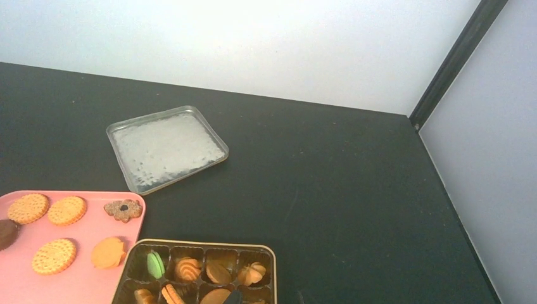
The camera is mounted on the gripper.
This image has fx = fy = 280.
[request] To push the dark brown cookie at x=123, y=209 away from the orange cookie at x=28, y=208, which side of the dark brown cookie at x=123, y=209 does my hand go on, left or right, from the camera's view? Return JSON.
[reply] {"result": "left"}
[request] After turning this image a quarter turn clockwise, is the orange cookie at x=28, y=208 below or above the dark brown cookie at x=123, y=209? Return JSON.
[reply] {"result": "above"}
